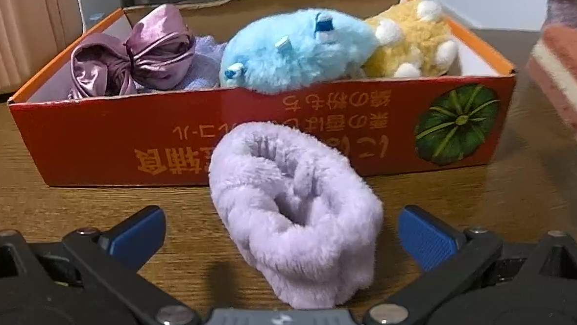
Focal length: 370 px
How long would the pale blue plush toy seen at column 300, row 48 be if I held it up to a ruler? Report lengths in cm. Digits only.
9

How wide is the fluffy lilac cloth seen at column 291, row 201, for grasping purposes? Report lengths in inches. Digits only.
2

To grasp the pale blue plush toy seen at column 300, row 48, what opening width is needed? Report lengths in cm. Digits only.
4

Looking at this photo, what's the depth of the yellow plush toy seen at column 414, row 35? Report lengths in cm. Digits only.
23

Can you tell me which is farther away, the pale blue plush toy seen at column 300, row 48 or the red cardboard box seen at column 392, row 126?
red cardboard box

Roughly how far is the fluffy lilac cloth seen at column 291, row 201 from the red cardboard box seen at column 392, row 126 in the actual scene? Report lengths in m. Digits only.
0.08

